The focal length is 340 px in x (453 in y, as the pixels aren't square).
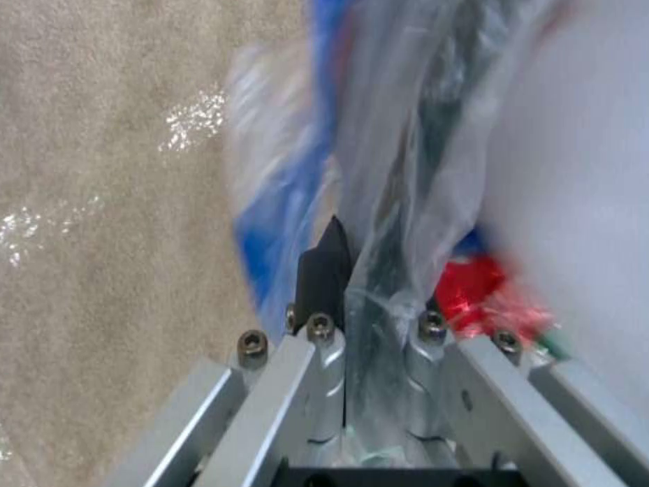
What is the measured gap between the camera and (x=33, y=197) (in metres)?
0.352

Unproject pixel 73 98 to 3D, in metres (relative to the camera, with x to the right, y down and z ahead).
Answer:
(-0.272, -0.117, 0.366)

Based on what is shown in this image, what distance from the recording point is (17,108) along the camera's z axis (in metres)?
0.350

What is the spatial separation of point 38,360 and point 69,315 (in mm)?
44

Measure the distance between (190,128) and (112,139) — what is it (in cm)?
8.2

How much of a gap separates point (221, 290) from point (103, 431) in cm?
16.6

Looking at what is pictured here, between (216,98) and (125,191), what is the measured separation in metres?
0.132

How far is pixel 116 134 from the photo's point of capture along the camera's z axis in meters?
0.377

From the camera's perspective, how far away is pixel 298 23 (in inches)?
17.84

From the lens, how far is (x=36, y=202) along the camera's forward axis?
353mm

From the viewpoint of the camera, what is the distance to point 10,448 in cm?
34.2

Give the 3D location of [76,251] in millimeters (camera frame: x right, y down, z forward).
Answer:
(-266, 7, 362)

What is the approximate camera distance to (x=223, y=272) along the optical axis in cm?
40.7

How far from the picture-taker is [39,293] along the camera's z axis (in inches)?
13.83

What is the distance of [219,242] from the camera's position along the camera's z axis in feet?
1.336

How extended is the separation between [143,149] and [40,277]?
14.4 centimetres

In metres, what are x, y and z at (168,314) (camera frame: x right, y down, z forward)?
(-0.177, 0.061, 0.387)

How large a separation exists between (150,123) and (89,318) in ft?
0.573
